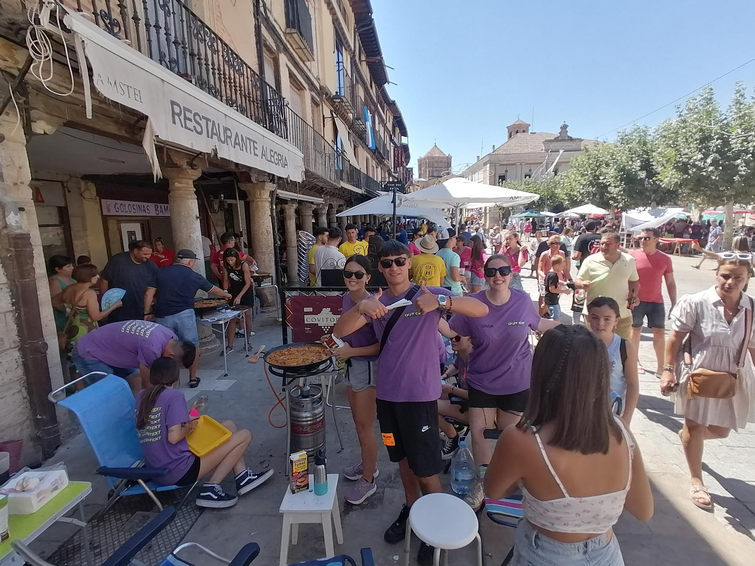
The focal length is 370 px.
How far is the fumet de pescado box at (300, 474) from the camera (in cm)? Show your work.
Opposite edges: (299, 451), (299, 492)
Actual size ≈ 25.6 cm
Size in the image = 492 - 451 = 41 px
Depth = focal length · actual size / size in the image = 370 · 25.6 / 41 = 231.0 cm
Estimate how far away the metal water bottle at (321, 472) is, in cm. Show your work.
Opposite edges: (319, 449), (320, 495)
Actual size ≈ 28.2 cm
Size in the image = √((320 - 319)² + (495 - 449)²) = 46 px
Depth = focal length · actual size / size in the image = 370 · 28.2 / 46 = 226.8 cm
